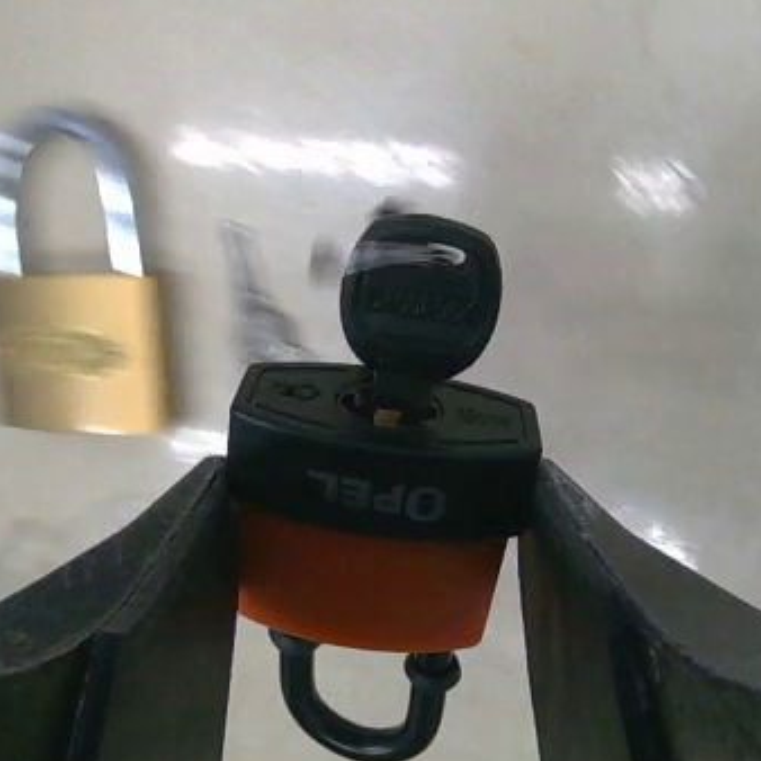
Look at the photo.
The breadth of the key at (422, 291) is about 23 millimetres.
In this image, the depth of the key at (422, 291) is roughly 127 millimetres.
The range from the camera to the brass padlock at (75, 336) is 276 millimetres.
